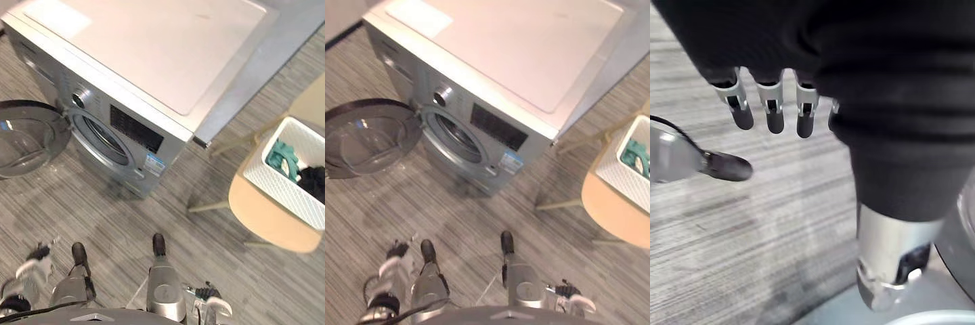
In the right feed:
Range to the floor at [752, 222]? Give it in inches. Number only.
20.5

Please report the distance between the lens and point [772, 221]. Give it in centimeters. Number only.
53.8

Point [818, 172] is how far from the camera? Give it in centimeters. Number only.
60.4

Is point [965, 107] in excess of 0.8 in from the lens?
yes

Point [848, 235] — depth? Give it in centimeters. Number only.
60.6

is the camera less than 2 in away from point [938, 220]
no

